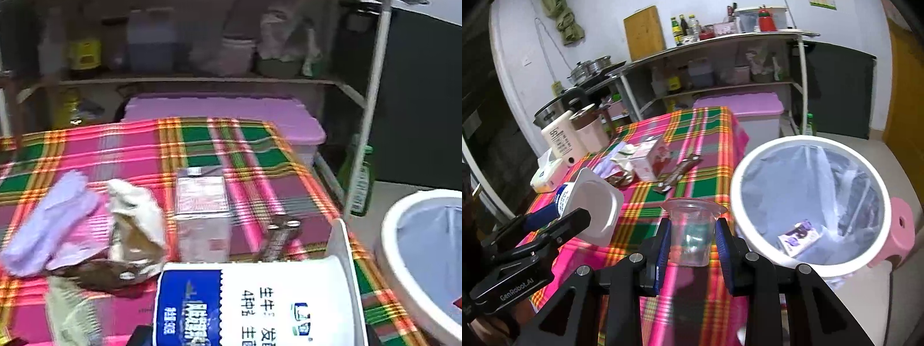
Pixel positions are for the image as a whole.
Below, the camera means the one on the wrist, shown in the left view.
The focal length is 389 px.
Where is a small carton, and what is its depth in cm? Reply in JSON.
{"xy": [201, 215], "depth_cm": 24.3}
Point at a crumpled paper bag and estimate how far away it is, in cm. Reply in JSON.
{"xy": [134, 228], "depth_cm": 24.0}
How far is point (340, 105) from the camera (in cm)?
123.9
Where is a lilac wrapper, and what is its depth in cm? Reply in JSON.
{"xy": [48, 228], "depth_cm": 26.8}
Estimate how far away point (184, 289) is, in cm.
11.4
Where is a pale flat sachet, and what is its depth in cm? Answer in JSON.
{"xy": [77, 328], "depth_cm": 20.9}
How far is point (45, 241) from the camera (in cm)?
26.1
